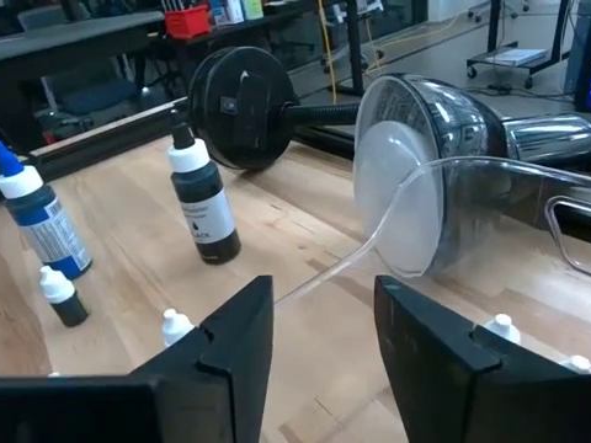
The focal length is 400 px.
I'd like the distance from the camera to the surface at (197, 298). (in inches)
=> Its depth is about 11.5 in.
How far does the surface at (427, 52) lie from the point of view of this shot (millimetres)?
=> I'd say 3802 mm.
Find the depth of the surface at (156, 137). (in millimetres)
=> Maybe 613 mm.
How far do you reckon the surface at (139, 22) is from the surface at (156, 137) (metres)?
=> 0.427 m
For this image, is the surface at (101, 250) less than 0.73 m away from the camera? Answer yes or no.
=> Yes.
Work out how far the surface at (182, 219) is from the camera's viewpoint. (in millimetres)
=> Around 392 mm.
